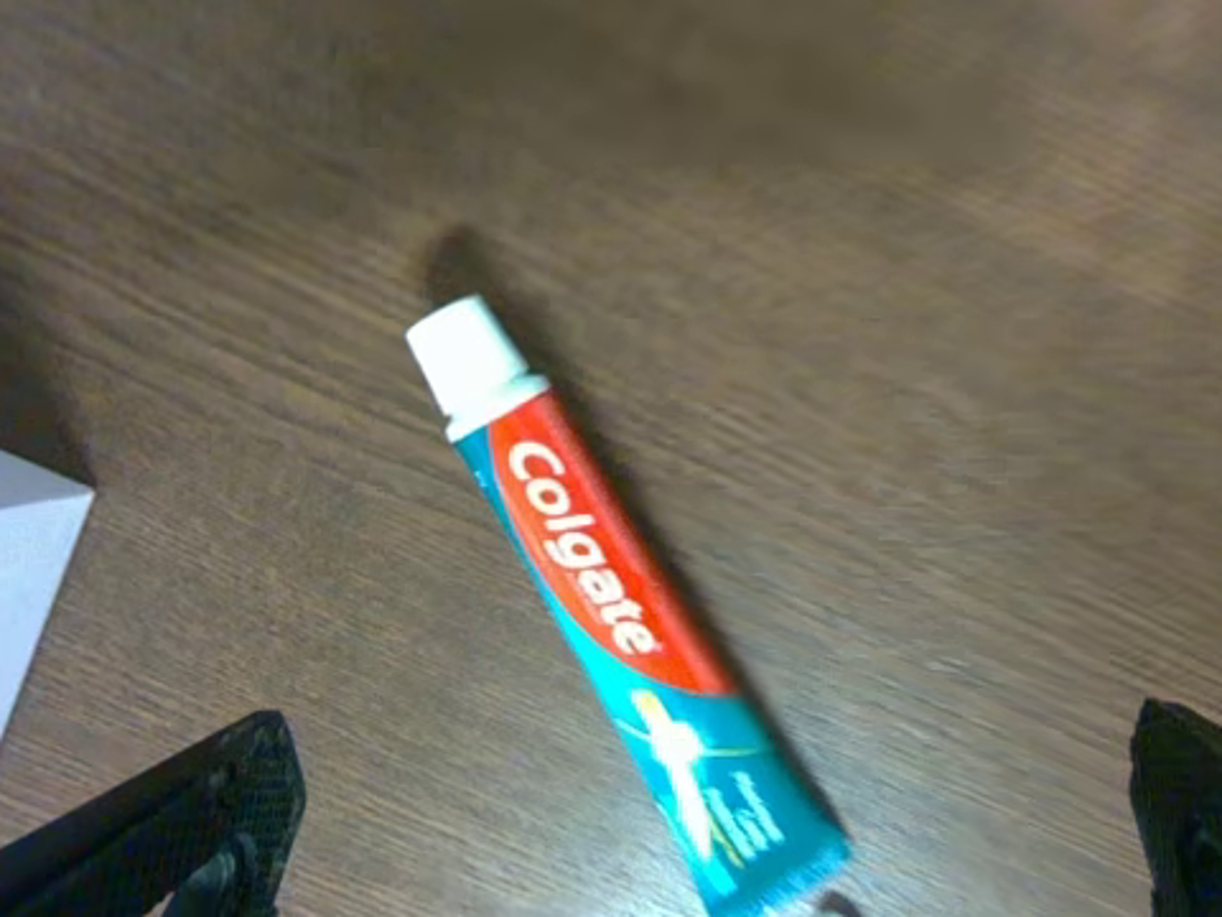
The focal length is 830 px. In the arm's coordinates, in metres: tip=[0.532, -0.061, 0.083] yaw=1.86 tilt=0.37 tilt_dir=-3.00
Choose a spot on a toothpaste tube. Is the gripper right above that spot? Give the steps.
Toothpaste tube: at (757, 831)
Where the gripper would land: (675, 603)
Gap right in the image ≈ 0.018 m
Gap up in the image ≈ -0.049 m
Image right, in the arm's axes = (cos(yaw), sin(yaw)) = (cos(1.86), sin(1.86)) = (-0.285, 0.958)
Image up, in the arm's axes = (-sin(yaw), cos(yaw)) = (-0.958, -0.285)
Move = gap right * image right + gap up * image up = 0.018 * (-0.285, 0.958) + (-0.049) * (-0.958, -0.285) = (0.042, 0.031) m
Target = tip + move = (0.532, -0.061) + (0.042, 0.031) = (0.574, -0.030) m
Length of the move = sqrt(0.042^2 + 0.031^2) = 0.052 m
Lined up (within 0.02 m)? 0.052 >= 0.02, so no
